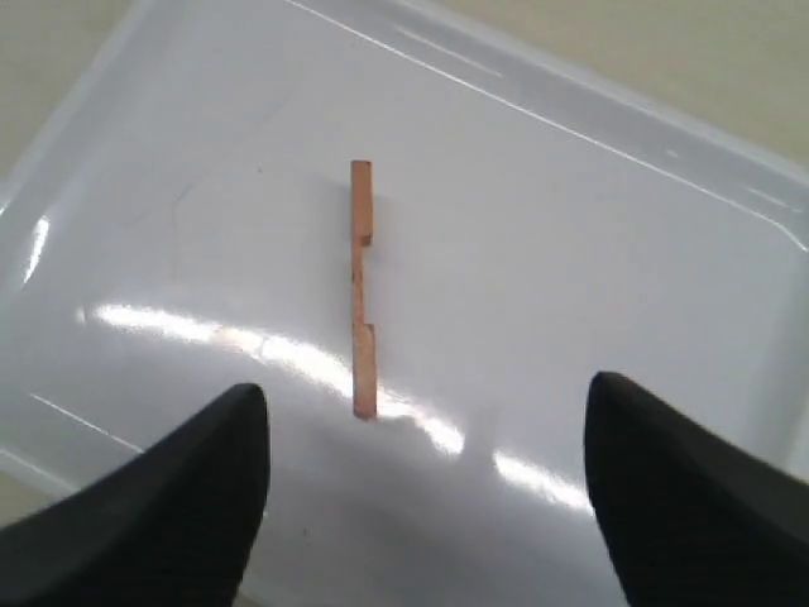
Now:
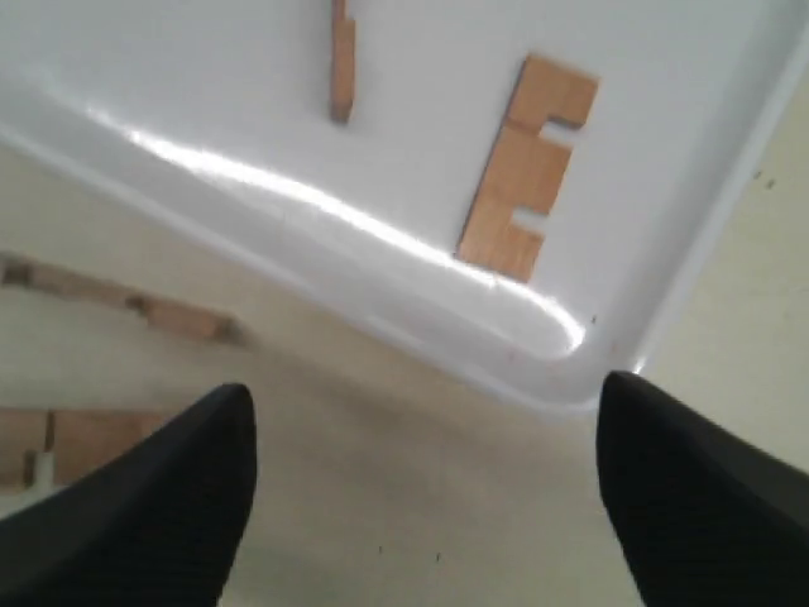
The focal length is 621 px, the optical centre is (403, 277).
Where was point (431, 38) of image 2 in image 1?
[447, 322]
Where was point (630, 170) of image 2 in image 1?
hidden
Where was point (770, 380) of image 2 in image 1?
out of view
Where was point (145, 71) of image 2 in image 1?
[162, 384]
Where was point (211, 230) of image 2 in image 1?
hidden
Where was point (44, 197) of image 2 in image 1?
hidden
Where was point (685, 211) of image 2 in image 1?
hidden
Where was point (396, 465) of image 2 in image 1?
out of view
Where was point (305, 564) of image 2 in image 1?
out of view
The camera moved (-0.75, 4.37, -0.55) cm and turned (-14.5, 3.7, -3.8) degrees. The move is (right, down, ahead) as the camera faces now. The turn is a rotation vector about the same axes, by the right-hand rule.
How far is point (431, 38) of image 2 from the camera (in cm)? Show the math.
Match in image 1: (447, 322)
Lens distortion: small
Corrected for the turn = (447, 322) rotated by (14.5, -3.7, 3.8) degrees = (409, 165)
Parallax in y = 165 - 38 = 127 px
Pixels from centre = 165 - 277 = -112 px
Depth = (focal length * move down - pixels from centre * move ahead) / parallax = (621 * 4.37 - (-112) * (-0.55)) / 127 = (2713.77 - 61.6) / 127 = 2652.17 / 127 = 20.9 cm
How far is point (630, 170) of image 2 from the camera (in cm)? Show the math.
Match in image 1: hidden, so can't triangulate
Estimated depth ≈ 21.7 cm
